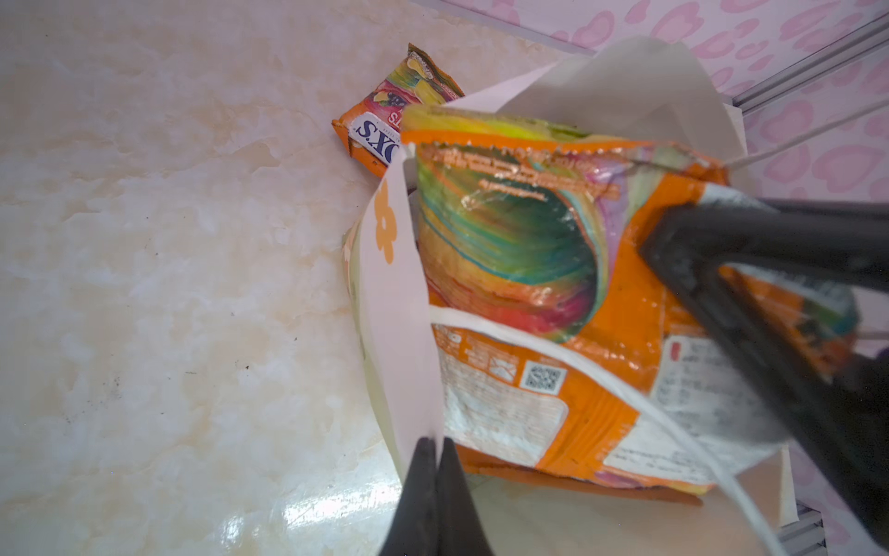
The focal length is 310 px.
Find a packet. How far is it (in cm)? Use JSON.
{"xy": [418, 84], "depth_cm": 33.0}
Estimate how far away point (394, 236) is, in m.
0.104
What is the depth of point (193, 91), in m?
0.294
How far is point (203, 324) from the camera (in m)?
0.278
